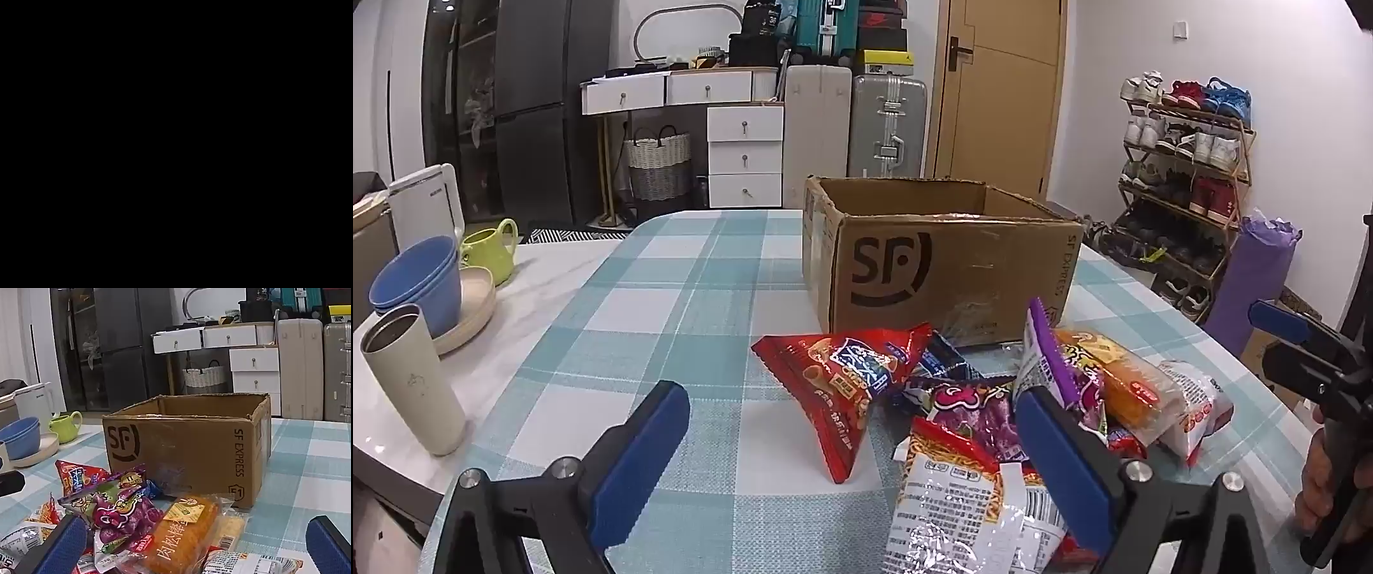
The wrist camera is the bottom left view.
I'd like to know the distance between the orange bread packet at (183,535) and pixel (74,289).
3971 mm.
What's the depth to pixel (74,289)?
3251 mm.
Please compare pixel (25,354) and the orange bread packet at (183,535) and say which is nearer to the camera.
The orange bread packet at (183,535).
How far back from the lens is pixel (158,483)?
364 mm.
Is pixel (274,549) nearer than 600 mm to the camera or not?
Yes.
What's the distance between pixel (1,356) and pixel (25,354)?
464 mm.
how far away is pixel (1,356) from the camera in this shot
3588 mm.
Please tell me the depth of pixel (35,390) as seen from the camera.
1085 mm.
